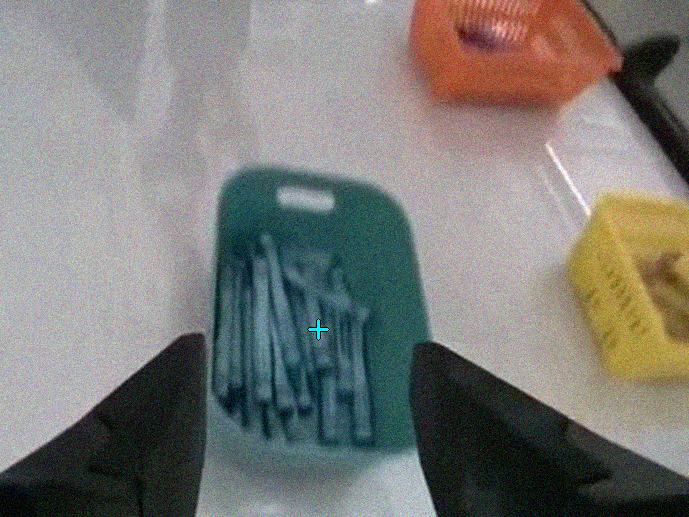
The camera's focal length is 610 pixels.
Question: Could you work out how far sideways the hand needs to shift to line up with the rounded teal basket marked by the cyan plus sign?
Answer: 2.2 cm right

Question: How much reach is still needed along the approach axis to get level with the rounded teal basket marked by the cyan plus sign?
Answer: 20.7 cm

